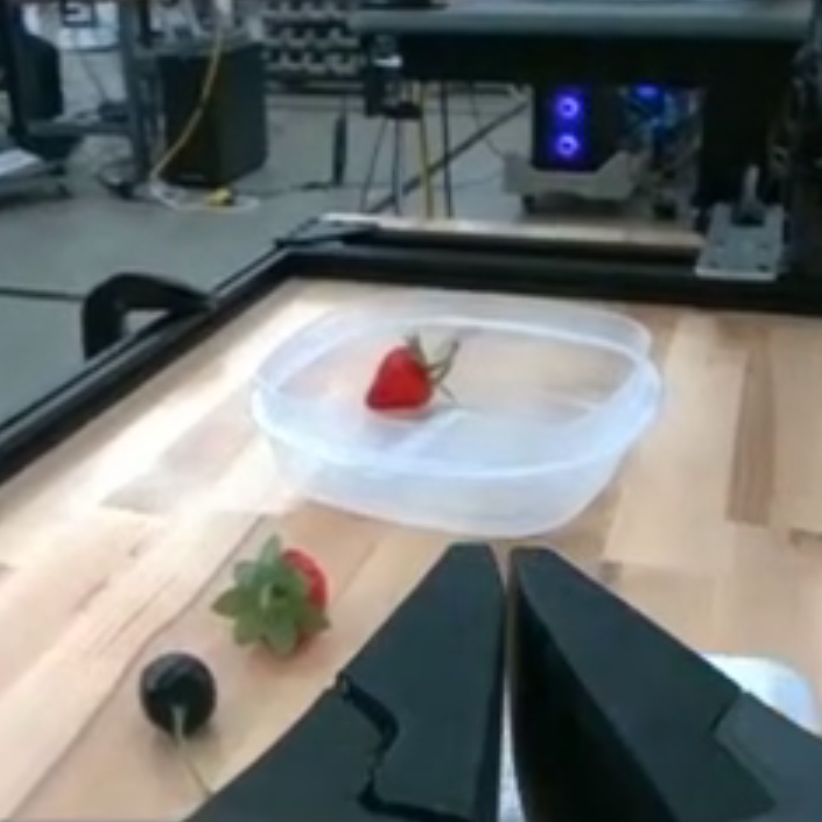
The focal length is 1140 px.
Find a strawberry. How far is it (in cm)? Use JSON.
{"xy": [274, 599], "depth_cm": 39.7}
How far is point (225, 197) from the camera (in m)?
3.996
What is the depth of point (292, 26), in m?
4.535
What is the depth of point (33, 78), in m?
4.124
